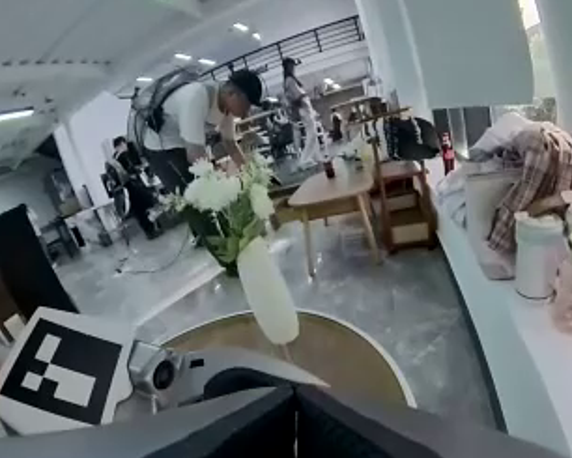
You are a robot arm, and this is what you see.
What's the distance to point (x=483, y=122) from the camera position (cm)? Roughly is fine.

120 centimeters

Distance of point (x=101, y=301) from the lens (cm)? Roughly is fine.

243 centimeters

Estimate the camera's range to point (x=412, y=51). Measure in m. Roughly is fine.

1.98 meters

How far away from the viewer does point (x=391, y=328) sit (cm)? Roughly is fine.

108 centimeters

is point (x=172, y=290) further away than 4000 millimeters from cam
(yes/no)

No

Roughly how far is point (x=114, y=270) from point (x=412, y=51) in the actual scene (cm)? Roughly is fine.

394 centimeters

